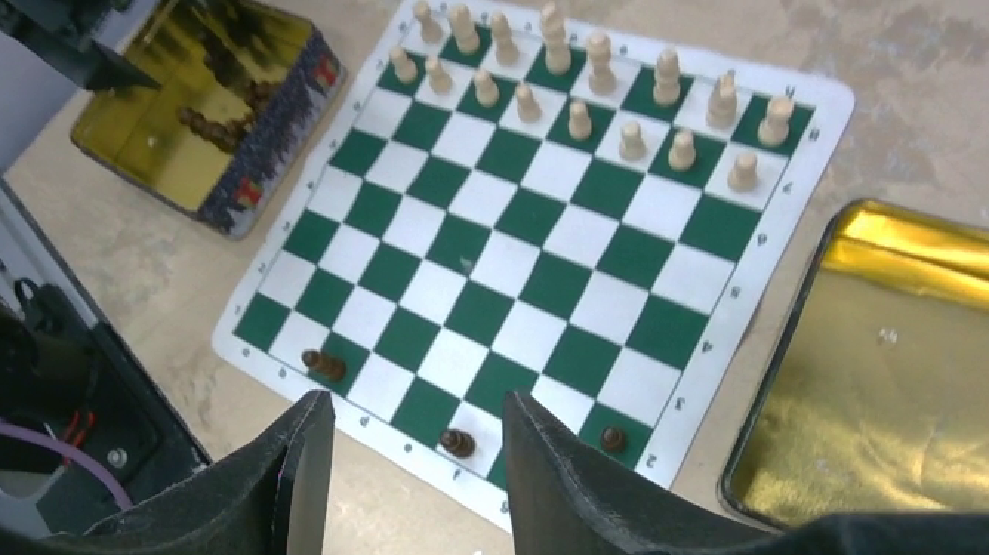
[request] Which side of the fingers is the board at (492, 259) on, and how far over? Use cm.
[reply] Estimate: 4.8 cm to the right.
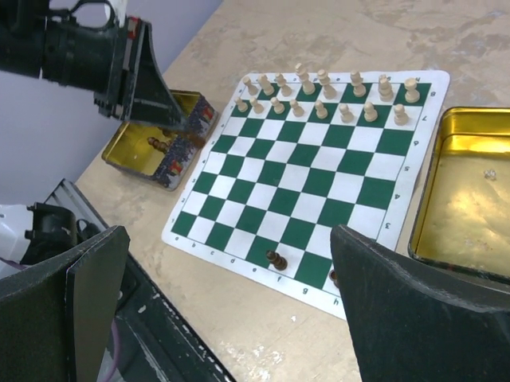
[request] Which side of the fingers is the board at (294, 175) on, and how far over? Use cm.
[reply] Estimate: 8.8 cm to the right.
